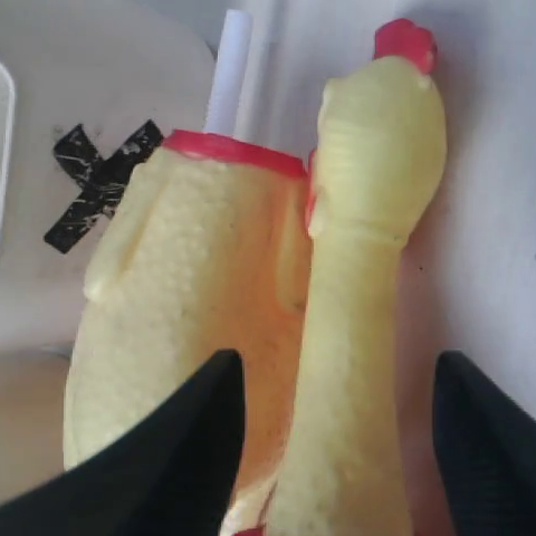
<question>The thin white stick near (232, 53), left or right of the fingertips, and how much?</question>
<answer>4.3 centimeters left</answer>
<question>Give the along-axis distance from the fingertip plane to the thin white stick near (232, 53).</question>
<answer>13.6 centimeters</answer>
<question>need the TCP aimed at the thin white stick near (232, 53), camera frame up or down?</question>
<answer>up</answer>
